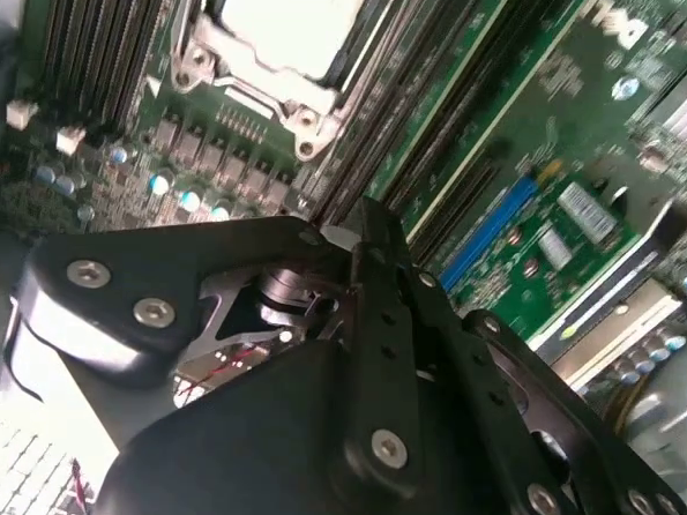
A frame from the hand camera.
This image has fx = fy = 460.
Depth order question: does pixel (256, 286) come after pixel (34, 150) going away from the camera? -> No
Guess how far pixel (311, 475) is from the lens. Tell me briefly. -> Estimated at 6.4 cm.
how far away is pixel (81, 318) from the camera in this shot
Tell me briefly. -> I'd say 6.8 cm.
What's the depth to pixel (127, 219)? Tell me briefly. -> 21.7 cm, roughly.
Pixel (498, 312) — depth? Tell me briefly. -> It's 16.5 cm away.
